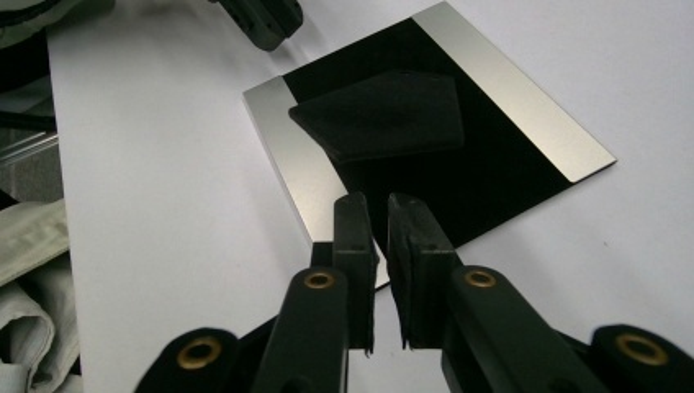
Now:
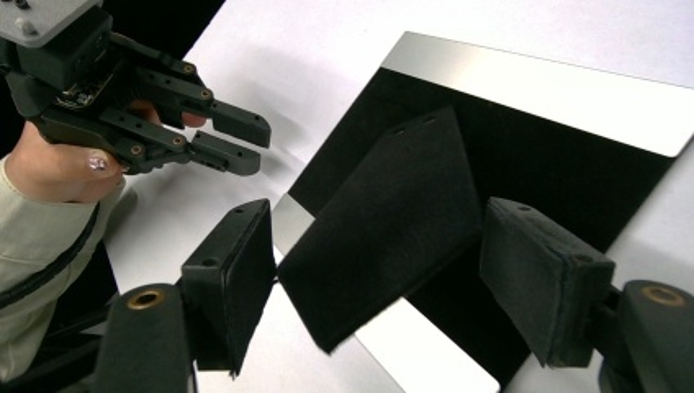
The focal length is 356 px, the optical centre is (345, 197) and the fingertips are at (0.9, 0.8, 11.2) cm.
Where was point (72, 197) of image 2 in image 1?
out of view
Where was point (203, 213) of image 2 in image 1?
[190, 57]
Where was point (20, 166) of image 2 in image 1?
out of view
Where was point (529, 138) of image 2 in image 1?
[494, 129]
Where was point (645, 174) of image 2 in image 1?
[551, 186]
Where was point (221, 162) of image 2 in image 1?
[247, 22]
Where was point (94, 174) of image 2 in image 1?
out of view
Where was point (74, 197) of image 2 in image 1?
out of view
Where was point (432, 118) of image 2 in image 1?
[436, 78]
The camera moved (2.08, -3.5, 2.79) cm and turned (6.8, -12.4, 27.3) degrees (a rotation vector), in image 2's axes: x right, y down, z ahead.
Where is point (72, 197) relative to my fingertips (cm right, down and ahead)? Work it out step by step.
Same point in image 1: out of view, so can't triangulate
Estimated depth ≈ 25.4 cm
Right of the camera ≈ -19.7 cm
Down from the camera ≈ 0.0 cm
Offset = (right, down, depth) - fingertips = (-19.7, 0.0, 25.4) - (0.9, 0.8, 11.2) = (-20.6, -0.8, 14.2) cm
Between the fingers? no
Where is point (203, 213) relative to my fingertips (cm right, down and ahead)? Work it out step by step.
Same point in image 1: (190, 57)
Lens distortion: small
With the camera's turn undone = (190, 57) rotated by (-6.8, 12.4, -27.3) degrees = (244, 171)
Disparity in y = 171 - 213 = -42 px
Pixels from centre = 171 - 197 = -26 px
Depth = (focal length * move down - pixels from centre * move ahead) / disparity = (356 * (-3.5) - (-26) * 2.79) / (-42) = (-1246 - (-72.54)) / (-42) = -1173.46 / (-42) = 27.9 cm
Right of the camera = (x - centre x) * depth / focal length = (203 - 345) * 27.9 / 356 = -11.1 cm
Down from the camera = (y - centre y) * depth / focal length = (213 - 197) * 27.9 / 356 = 1.3 cm
Offset = (right, down, depth) - fingertips = (-11.1, 1.3, 27.9) - (0.9, 0.8, 11.2) = (-12.0, 0.5, 16.7) cm
Between the fingers? no
